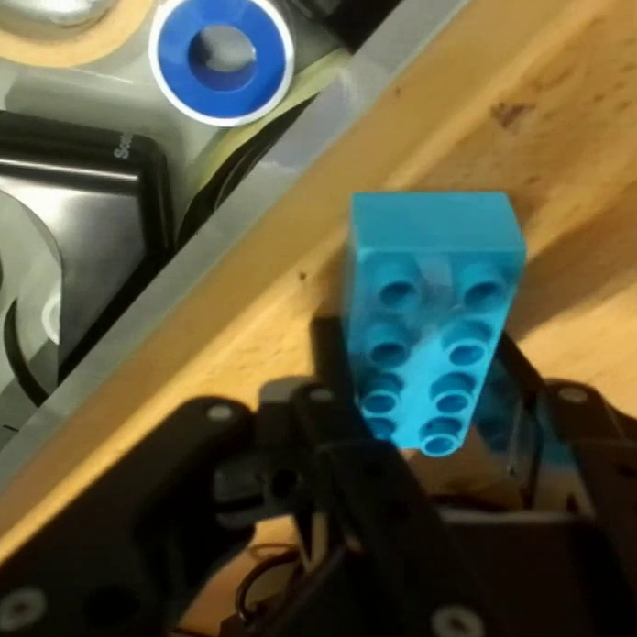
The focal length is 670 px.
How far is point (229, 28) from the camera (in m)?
0.291
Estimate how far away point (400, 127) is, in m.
0.166
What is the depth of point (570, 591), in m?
0.082
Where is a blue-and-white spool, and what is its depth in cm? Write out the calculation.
Position in the image: (224, 97)
Opposite edges: (150, 63), (293, 63)
Span in the image = 293 - 150 = 143 px
Actual span ~ 6.2 cm
Distance from the camera = focal length * actual span / span in the image = 670 * 6.2 / 143 = 29.0 cm
